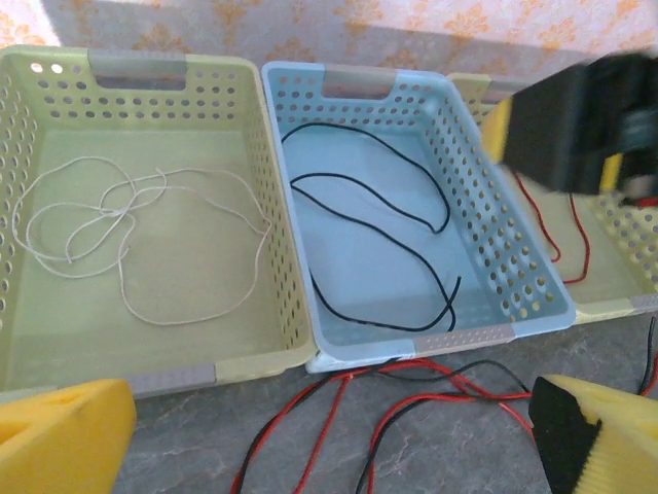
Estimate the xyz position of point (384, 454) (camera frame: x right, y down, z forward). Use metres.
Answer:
(0.046, 0.157, 0.306)

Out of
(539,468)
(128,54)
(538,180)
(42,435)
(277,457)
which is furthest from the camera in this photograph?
(128,54)

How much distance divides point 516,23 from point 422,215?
0.29 meters

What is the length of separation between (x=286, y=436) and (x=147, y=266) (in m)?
0.18

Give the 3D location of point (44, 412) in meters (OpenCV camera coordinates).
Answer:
(-0.053, 0.031, 0.076)

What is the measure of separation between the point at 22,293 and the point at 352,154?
33.4 cm

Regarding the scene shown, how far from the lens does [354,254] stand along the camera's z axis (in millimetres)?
389

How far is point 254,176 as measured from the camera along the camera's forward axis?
0.40 m

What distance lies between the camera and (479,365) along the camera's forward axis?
363 mm

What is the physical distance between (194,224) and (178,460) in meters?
0.19

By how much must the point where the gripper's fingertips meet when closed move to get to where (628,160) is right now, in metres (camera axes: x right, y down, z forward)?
(0.135, -0.074, 0.086)

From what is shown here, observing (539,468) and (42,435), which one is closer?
(42,435)

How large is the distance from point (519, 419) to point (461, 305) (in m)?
0.11

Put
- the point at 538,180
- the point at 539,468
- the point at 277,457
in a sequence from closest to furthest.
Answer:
the point at 538,180 → the point at 277,457 → the point at 539,468

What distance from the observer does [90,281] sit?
319 mm

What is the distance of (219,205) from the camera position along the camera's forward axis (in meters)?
0.39

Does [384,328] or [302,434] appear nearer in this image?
[302,434]

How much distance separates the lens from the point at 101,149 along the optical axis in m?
0.39

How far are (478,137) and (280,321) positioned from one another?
26.2cm

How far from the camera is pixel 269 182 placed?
0.34 m

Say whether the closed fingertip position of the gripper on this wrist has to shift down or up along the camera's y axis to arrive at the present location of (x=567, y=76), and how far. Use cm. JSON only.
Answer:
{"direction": "up", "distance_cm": 11.2}

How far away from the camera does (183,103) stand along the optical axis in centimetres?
39.9

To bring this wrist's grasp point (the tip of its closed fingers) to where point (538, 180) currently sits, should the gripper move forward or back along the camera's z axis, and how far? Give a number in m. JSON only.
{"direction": "forward", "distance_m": 0.106}

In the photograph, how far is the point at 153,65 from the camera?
361mm

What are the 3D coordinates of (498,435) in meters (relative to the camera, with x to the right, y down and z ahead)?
(0.144, 0.156, 0.333)

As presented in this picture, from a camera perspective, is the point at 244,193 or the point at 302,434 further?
the point at 244,193

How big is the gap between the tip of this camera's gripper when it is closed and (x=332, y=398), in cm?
24.1
